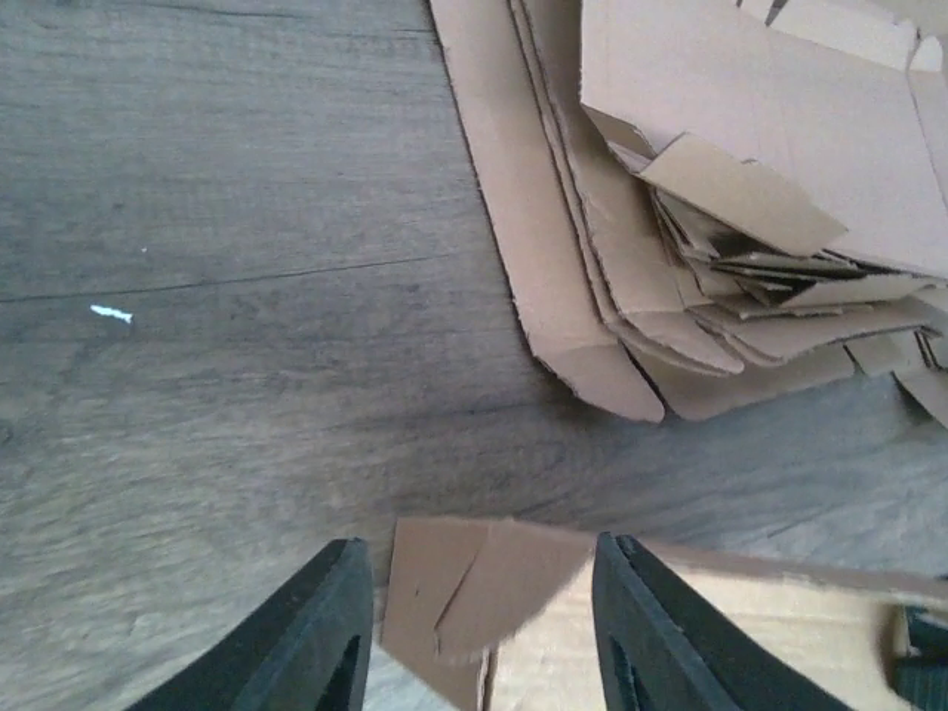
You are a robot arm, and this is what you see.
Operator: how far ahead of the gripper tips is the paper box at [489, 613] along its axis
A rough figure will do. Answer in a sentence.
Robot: The along-axis distance from the fingertips to the paper box at [489, 613] works out to 0.03m.
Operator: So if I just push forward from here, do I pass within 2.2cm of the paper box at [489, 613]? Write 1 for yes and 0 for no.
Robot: 0
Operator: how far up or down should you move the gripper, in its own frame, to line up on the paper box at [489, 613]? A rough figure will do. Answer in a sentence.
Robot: The up/down offset of the paper box at [489, 613] from the tool axis, in the gripper frame, is 0.04m down.
